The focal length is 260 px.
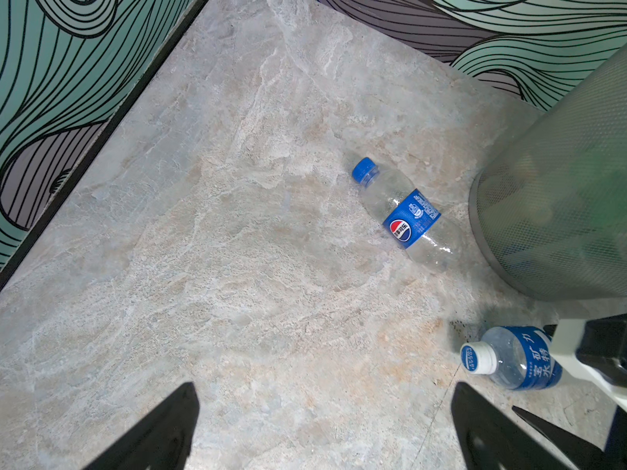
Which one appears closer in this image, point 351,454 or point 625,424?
point 625,424

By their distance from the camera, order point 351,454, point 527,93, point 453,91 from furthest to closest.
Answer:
point 527,93 → point 453,91 → point 351,454

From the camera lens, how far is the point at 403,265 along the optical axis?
1.097 ft

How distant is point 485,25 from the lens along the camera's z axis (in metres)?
0.431

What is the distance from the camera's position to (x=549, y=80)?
0.463 meters

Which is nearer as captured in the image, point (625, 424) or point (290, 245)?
point (625, 424)

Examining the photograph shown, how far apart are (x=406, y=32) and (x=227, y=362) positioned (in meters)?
0.567

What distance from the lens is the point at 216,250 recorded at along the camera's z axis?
0.993ft

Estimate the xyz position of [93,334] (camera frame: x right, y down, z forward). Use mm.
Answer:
(-210, 89, 259)

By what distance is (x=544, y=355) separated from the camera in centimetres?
25.6

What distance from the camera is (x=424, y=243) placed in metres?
0.294

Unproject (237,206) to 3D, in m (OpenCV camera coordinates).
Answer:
(-0.090, -0.031, 0.323)

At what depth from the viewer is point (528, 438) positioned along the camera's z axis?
2.49 inches

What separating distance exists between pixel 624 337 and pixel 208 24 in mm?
551

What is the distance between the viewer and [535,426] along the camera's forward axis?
0.741 ft

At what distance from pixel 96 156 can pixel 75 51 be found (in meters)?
0.110

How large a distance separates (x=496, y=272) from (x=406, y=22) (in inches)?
16.63
